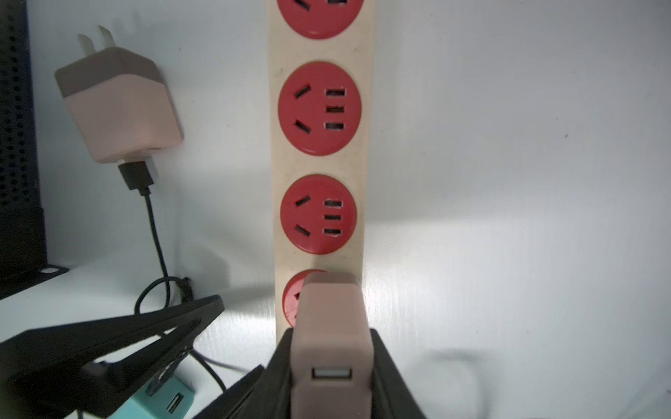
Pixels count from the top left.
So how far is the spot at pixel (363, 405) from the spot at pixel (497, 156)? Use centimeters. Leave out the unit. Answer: 12.7
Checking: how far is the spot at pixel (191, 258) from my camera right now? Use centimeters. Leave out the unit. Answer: 15.8
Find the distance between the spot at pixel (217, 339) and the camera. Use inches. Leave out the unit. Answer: 6.7
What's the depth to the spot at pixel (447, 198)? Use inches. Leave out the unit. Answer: 5.3
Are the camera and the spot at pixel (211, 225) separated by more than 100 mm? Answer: yes
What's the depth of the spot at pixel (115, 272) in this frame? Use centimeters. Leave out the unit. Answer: 16.6
